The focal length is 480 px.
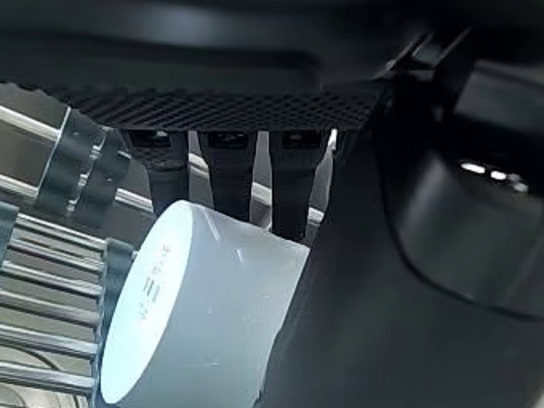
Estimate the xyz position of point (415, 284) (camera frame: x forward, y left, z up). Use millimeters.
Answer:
(50, -15, -8)

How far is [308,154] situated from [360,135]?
9.7 centimetres

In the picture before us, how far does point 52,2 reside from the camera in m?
0.05

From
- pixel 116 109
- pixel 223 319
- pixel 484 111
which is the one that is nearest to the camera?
pixel 484 111

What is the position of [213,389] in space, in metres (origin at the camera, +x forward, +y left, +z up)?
(0.136, 0.016, -0.053)

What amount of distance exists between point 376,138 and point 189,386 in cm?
10.7

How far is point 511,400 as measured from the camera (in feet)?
0.18

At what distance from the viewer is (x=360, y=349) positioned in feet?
0.18

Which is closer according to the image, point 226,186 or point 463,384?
point 463,384

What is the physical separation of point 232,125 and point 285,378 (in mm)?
55

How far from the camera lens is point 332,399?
58mm

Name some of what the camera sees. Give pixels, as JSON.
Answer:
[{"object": "small white cylindrical cup", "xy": [205, 320]}]

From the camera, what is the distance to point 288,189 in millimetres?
180

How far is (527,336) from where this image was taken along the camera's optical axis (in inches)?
1.98

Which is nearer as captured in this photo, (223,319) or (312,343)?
(312,343)

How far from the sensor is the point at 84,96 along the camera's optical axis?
0.258 ft

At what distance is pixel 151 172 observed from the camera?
0.560ft
